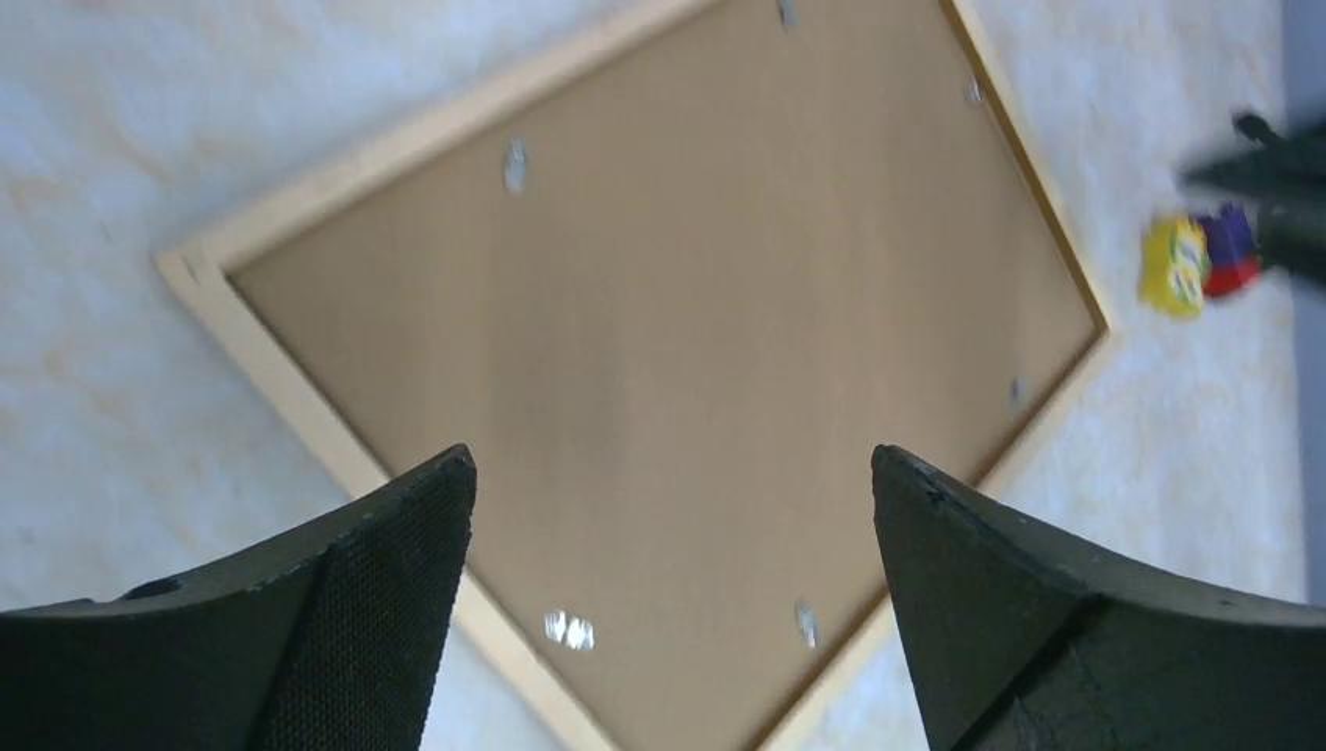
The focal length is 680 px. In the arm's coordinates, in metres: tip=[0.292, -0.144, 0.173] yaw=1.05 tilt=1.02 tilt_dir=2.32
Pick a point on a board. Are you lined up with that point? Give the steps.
Board: pixel (762, 282)
Where the gripper would land if lowered straight down: (515, 447)
Error right in the image ~ 0.123 m
Error up in the image ~ 0.082 m
Image right, in the arm's axes = (cos(yaw), sin(yaw)) = (cos(1.05), sin(1.05)) = (0.498, 0.867)
Image up, in the arm's axes = (-sin(yaw), cos(yaw)) = (-0.867, 0.498)
Move = error right * image right + error up * image up = 0.123 * (0.498, 0.867) + 0.082 * (-0.867, 0.498) = (-0.010, 0.147) m
Goal = tip + move = (0.292, -0.144) + (-0.010, 0.147) = (0.282, 0.003) m
Length of the move = sqrt((-0.010)**2 + 0.147**2) = 0.147 m
Lined up (within 0.02 m)? 0.147 >= 0.02, so no
